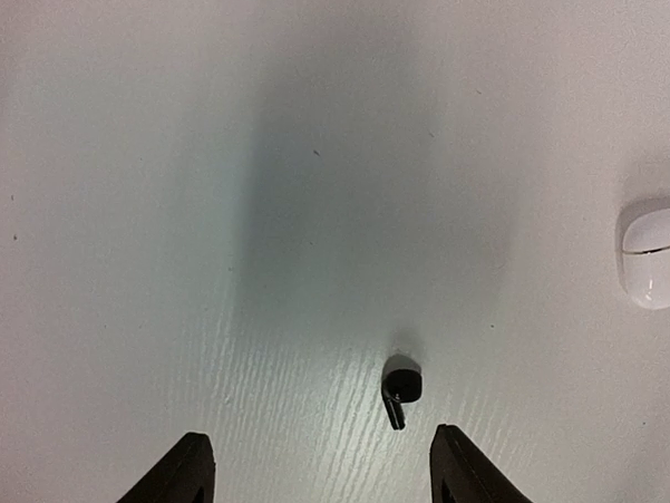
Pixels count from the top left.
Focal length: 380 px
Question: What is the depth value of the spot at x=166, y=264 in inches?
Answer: 6.9 in.

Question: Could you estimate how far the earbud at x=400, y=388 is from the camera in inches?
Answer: 6.2 in.

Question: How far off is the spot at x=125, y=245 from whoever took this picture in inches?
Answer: 6.9 in.

